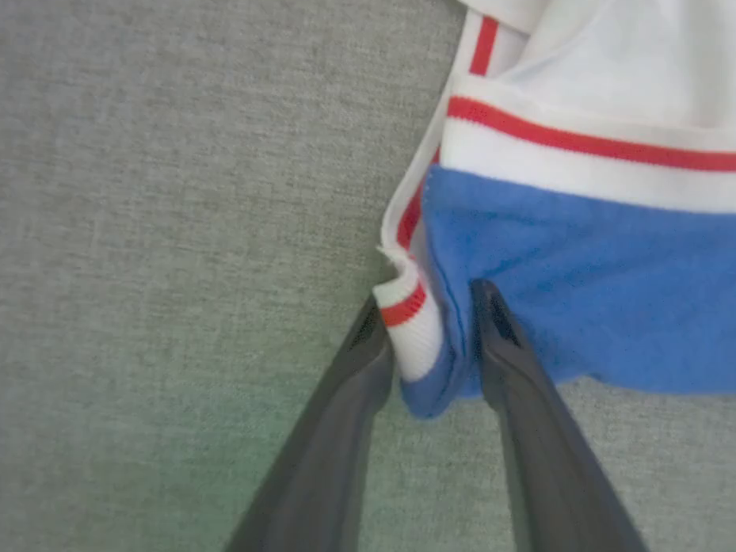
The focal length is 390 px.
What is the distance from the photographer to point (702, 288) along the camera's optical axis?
0.292 feet

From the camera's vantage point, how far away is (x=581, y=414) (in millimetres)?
99

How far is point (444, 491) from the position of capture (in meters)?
0.10

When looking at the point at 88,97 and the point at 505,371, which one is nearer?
the point at 505,371

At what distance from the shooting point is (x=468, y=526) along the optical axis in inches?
4.07

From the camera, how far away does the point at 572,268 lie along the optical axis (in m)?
0.09

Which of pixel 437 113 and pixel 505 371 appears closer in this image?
pixel 505 371

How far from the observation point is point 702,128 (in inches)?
3.17

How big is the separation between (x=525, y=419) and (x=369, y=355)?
0.104 ft

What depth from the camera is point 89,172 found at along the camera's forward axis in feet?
0.33

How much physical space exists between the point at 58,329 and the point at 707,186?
0.16m

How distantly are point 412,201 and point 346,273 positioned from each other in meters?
0.02

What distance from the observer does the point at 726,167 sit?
8.1cm

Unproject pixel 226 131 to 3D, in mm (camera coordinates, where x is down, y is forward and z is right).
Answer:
(-36, 100, -35)

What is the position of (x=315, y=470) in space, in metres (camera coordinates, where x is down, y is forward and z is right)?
(0.029, 0.060, -0.008)

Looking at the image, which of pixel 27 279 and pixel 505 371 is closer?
pixel 505 371

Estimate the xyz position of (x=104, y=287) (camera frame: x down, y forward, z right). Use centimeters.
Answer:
(0.3, 10.2, -6.3)

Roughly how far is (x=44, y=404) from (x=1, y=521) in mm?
35

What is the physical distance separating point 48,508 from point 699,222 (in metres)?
0.18

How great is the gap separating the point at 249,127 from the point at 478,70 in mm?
60

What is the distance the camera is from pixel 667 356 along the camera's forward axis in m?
0.09
